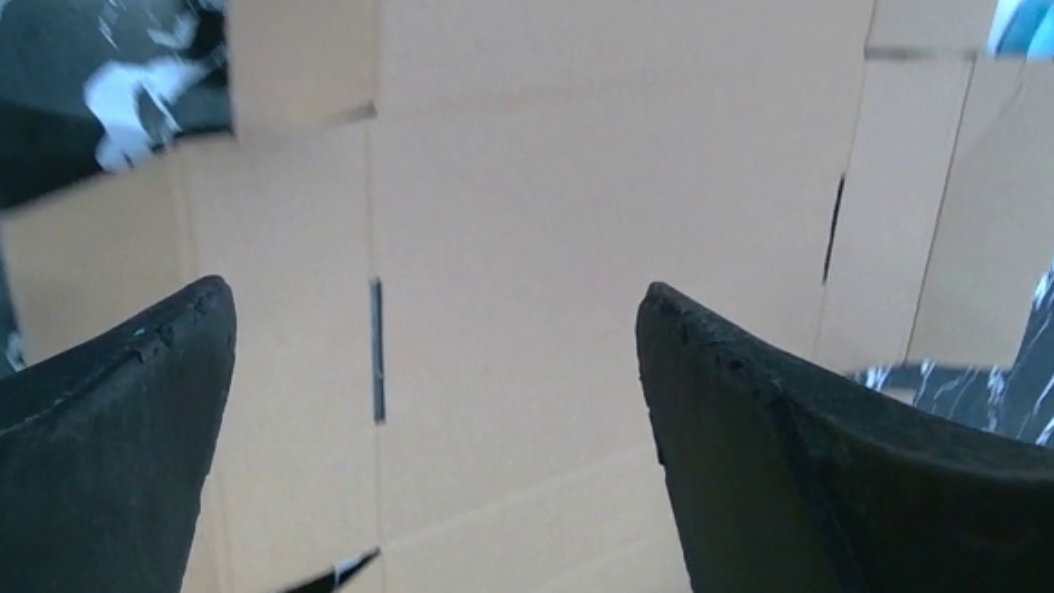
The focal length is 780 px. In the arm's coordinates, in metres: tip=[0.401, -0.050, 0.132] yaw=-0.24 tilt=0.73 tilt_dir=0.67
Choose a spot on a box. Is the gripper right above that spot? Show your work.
Box: pixel (563, 111)
Spot straight below the gripper: (259, 145)
Gap right in the image ≈ 0.116 m
Gap up in the image ≈ 0.000 m
Image right, in the arm's axes = (cos(yaw), sin(yaw)) = (cos(-0.24), sin(-0.24)) = (0.971, -0.238)
Image up, in the arm's axes = (-sin(yaw), cos(yaw)) = (0.238, 0.971)
Move = gap right * image right + gap up * image up = 0.116 * (0.971, -0.238) + 0.000 * (0.238, 0.971) = (0.113, -0.028) m
New position = tip + move = (0.401, -0.050) + (0.113, -0.028) = (0.514, -0.078) m
Distance to move = sqrt(0.113^2 + (-0.028)^2) = 0.116 m
Lined up (within 0.02 m)? 0.116 >= 0.02, so no
